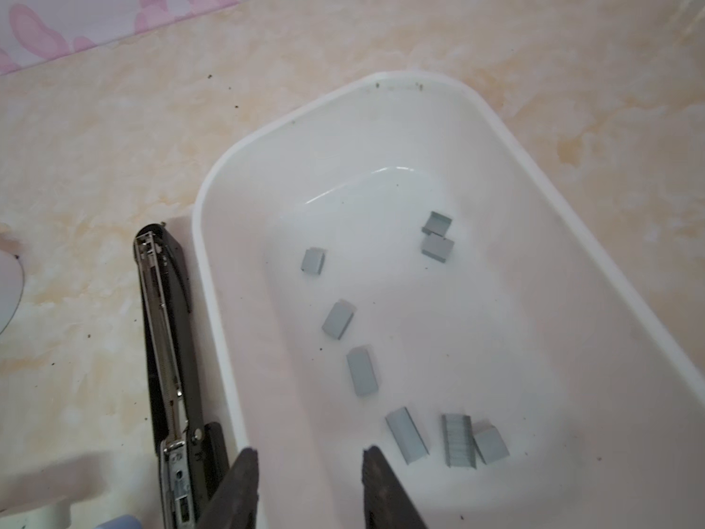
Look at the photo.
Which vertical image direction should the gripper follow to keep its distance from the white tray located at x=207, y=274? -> down
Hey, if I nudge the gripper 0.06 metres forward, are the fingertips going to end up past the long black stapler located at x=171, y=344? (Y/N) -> N
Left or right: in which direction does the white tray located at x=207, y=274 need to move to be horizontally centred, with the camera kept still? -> right
